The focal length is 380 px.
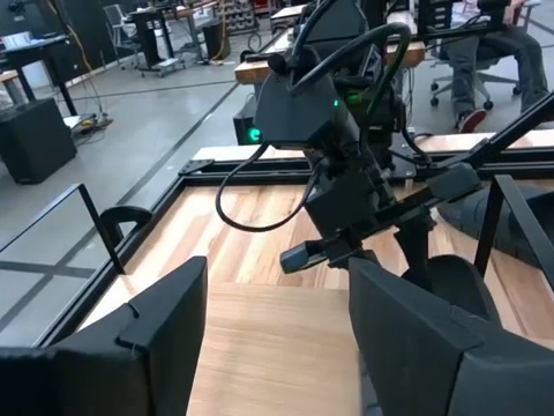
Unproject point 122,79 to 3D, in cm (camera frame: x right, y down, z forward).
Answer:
(-231.4, -193.1, 544.6)

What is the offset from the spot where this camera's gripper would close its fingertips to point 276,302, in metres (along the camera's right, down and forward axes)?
(-0.003, 0.081, 0.293)

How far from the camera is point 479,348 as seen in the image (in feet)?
0.20

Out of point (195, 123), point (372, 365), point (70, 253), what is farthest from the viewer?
point (195, 123)

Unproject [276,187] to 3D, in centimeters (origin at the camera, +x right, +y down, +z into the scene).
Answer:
(-0.3, -3.8, 70.3)

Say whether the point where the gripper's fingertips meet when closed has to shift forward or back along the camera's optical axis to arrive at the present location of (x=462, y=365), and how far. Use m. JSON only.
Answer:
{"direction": "back", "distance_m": 0.052}

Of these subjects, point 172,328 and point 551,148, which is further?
point 551,148

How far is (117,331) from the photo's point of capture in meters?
0.06

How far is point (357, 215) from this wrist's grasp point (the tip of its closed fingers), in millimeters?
217

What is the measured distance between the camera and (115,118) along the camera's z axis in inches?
175.31

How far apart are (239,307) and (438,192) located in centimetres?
23.3

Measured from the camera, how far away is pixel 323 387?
0.31m

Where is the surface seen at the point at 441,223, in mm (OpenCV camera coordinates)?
(232, 22, 547)

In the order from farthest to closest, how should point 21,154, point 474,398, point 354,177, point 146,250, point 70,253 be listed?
point 21,154, point 70,253, point 146,250, point 354,177, point 474,398

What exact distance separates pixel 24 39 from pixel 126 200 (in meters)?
2.22

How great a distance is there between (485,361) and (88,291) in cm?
52.1

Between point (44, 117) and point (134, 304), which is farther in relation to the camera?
point (44, 117)

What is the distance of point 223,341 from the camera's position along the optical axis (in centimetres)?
36.9

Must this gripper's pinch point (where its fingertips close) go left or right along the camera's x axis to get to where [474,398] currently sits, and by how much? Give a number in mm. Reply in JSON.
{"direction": "right", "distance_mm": 27}

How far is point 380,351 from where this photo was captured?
0.09 metres

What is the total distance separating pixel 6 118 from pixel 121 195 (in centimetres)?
122.3

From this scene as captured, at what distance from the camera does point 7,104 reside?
329.3 cm

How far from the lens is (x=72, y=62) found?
4.05m

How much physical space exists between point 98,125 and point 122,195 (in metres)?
1.98

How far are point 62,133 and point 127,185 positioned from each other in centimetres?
107.6

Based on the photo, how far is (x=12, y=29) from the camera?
3.37 m

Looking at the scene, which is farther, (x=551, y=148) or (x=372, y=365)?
(x=551, y=148)
